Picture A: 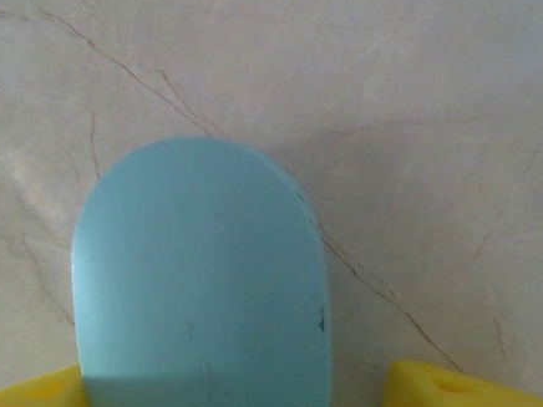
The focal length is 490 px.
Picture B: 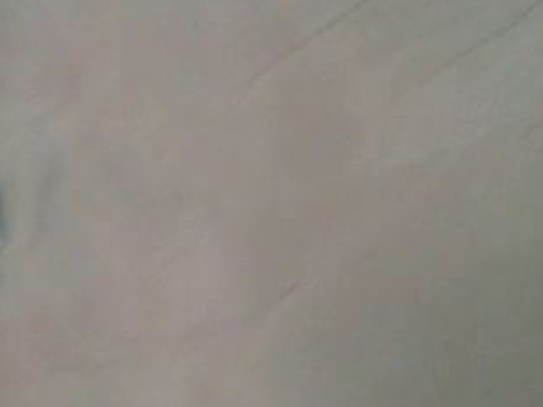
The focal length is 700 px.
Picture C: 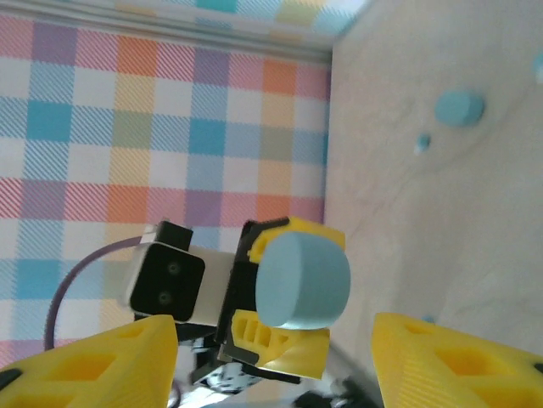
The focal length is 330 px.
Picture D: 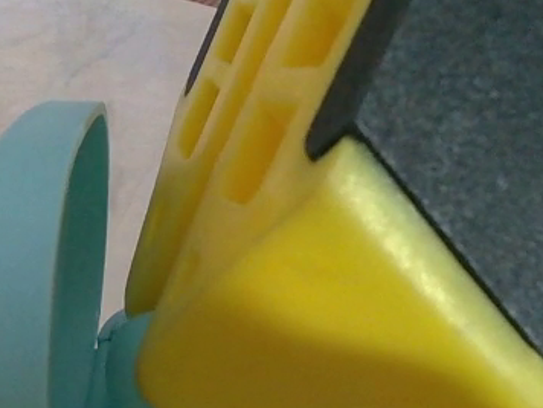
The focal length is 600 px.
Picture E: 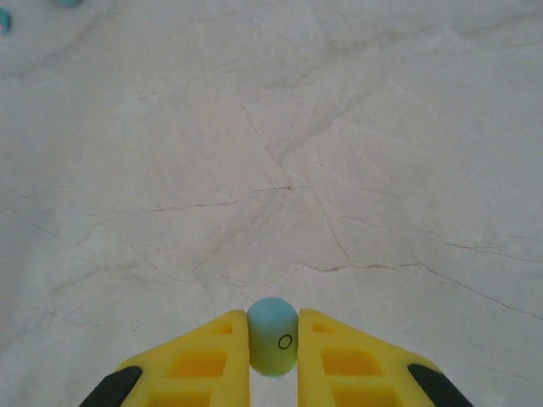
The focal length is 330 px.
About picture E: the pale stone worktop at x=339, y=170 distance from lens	0.188 m.
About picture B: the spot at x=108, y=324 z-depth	0.210 m.
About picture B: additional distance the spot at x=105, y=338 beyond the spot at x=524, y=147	0.107 m.
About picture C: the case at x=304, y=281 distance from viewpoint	0.127 m.
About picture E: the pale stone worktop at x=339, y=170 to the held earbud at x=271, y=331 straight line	0.124 m.
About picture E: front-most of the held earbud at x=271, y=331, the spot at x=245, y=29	The held earbud at x=271, y=331.
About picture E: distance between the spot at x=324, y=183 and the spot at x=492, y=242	0.089 m.
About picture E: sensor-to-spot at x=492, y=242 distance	0.162 m.
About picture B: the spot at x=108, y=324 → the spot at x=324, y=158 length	0.107 m.
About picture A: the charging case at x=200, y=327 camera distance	0.072 m.
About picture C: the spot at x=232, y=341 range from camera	0.186 m.
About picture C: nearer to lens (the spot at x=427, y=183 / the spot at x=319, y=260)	The spot at x=319, y=260.
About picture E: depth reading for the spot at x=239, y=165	0.211 m.
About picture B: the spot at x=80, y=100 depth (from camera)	0.194 m.
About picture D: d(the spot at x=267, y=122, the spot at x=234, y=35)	0.029 m.
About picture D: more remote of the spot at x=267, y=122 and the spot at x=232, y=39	The spot at x=232, y=39.
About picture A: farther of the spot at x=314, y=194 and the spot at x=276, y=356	The spot at x=314, y=194.
